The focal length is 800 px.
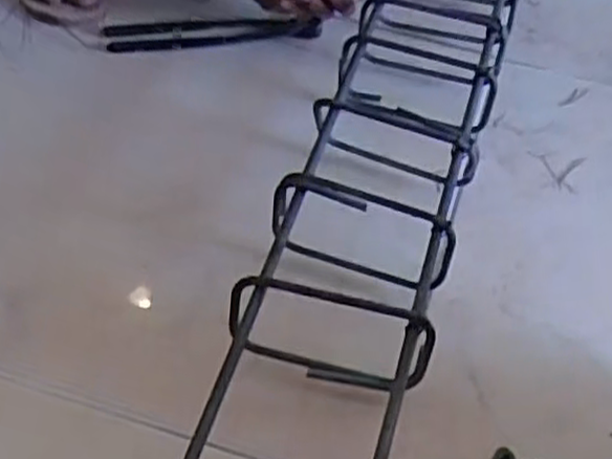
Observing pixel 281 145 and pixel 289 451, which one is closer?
pixel 289 451

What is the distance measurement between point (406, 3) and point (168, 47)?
0.786 feet

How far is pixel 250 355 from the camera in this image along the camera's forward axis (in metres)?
0.58

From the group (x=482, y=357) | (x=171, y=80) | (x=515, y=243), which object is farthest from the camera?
(x=171, y=80)

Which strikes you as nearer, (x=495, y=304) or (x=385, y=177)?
(x=495, y=304)

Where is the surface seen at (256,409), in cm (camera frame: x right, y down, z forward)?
(-3.5, 12.7, 56.9)

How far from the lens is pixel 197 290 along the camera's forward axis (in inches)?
26.03

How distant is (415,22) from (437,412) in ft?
1.09

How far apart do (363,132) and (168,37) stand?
0.21 meters

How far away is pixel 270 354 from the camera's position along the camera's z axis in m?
0.58

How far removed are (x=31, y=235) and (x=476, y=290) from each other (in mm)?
369

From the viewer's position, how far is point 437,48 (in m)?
0.73

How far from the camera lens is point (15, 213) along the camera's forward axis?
0.68 meters

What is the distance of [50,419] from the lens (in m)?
0.57

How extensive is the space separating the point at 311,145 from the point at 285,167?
0.115 ft

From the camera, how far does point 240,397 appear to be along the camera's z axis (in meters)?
0.57

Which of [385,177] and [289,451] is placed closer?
[289,451]

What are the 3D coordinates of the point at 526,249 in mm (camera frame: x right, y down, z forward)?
(196, 18, 700)

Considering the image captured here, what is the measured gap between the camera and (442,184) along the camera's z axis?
71.4 centimetres

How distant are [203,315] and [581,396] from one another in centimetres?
30.3

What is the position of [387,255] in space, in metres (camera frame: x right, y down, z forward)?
(0.068, 0.021, 0.662)

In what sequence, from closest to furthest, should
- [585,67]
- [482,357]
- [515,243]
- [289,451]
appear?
[289,451]
[482,357]
[515,243]
[585,67]

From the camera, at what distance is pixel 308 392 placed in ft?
1.89
